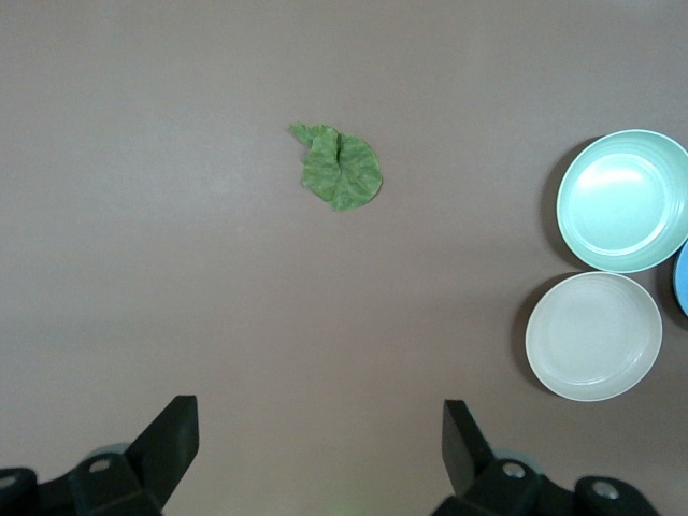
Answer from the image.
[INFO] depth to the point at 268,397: 25.9 in
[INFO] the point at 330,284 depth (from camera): 24.8 in
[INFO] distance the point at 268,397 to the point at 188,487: 8.4 in
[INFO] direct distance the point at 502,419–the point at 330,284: 13.6 in
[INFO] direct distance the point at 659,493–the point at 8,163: 44.5 in
